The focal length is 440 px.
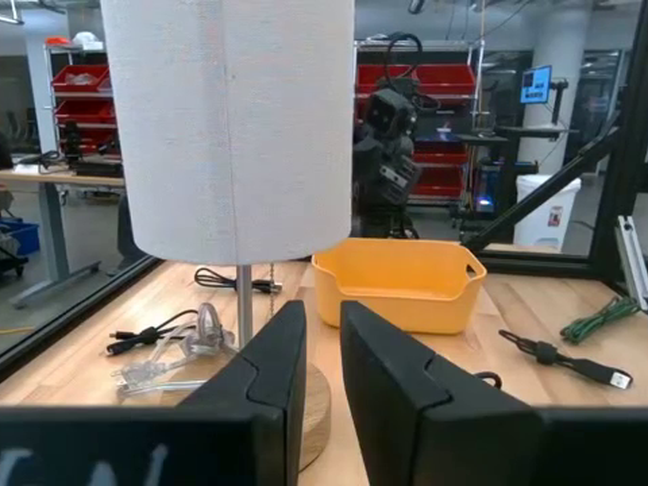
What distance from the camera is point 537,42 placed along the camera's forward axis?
4.436m

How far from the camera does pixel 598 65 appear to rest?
439.3cm

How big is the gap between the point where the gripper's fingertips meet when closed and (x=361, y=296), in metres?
0.415

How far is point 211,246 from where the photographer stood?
9.85 inches

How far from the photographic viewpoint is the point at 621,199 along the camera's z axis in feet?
2.328

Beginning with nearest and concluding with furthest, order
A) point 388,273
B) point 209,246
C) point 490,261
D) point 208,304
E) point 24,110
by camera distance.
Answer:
point 209,246 < point 208,304 < point 388,273 < point 490,261 < point 24,110

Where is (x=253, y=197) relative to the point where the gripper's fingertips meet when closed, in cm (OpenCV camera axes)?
(-4.0, -4.5, 13.3)

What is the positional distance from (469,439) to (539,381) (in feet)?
1.534

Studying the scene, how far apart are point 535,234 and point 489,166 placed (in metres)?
1.724

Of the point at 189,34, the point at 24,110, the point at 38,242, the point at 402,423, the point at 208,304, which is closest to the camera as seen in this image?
the point at 402,423

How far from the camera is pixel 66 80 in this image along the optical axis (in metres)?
3.454

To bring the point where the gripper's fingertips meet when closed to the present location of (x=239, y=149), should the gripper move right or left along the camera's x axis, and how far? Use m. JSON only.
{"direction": "left", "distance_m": 0.046}

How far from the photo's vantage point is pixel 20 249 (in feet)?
10.034

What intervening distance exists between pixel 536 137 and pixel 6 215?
4500 millimetres

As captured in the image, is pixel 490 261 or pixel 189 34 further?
pixel 490 261

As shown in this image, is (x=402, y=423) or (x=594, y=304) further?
(x=594, y=304)

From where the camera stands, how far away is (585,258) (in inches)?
30.84

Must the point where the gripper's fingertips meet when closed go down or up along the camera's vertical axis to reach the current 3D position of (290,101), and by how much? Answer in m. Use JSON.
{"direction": "up", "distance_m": 0.096}

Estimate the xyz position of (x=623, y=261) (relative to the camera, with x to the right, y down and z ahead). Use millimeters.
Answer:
(447, 28, 692)

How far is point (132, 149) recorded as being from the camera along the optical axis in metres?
0.253

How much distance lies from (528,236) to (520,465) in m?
2.967

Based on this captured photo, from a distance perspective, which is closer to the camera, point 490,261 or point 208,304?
point 208,304

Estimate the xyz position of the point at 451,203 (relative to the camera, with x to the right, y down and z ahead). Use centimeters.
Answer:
(137.6, -43.3, 490.2)

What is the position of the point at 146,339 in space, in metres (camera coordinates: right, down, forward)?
(-0.201, 0.109, 0.477)

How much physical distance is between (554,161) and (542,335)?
4076mm

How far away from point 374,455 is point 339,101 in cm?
21.6

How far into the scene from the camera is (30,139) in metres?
4.278
